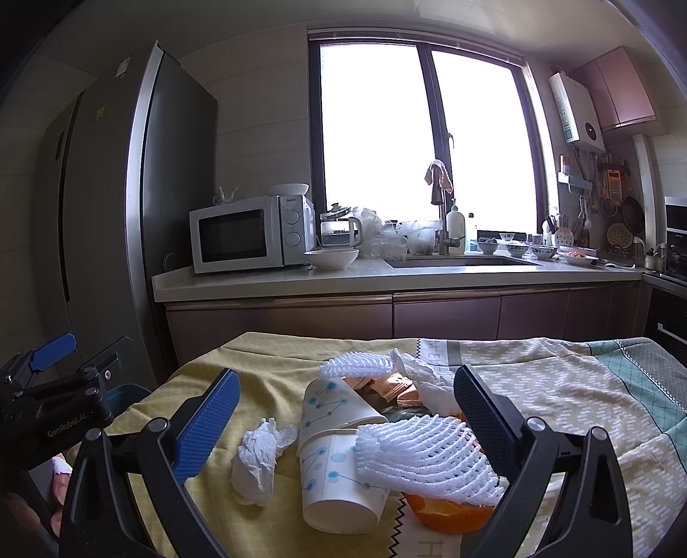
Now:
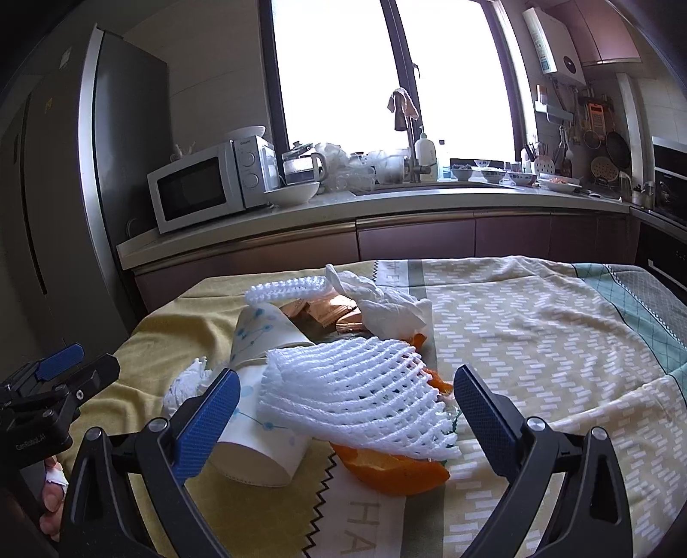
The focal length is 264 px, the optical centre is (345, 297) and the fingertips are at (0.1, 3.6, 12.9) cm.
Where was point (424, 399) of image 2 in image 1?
[479, 463]
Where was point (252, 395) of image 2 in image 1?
[347, 461]
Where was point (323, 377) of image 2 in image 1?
[411, 448]
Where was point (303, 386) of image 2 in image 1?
[397, 455]
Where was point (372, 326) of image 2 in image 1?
[429, 405]
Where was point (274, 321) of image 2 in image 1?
[348, 396]
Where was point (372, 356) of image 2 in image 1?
[440, 431]
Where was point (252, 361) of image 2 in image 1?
[336, 431]
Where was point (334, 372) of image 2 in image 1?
[418, 444]
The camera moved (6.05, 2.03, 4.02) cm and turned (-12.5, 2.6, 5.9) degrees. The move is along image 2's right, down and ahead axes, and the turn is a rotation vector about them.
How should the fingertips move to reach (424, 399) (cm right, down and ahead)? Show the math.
Match in image 1: (479, 463)
Lens distortion: too large to triangulate
Estimated depth ≈ 13.6 cm
Right of the camera ≈ 4.5 cm
Down from the camera ≈ 5.7 cm
From the fingertips = (right, down, depth) − fingertips = (4.5, 5.7, 13.6) − (0.1, 3.6, 12.9) = (4.4, 2.1, 0.7) cm
Between the fingers? no
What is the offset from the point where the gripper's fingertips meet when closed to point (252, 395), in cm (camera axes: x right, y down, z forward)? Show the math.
Match in image 1: (347, 461)
Lens distortion: too large to triangulate
Estimated depth ≈ 14.9 cm
Right of the camera ≈ -5.8 cm
Down from the camera ≈ 6.1 cm
From the fingertips = (right, down, depth) − fingertips = (-5.8, 6.1, 14.9) − (0.1, 3.6, 12.9) = (-5.9, 2.5, 2.0) cm
Between the fingers? no
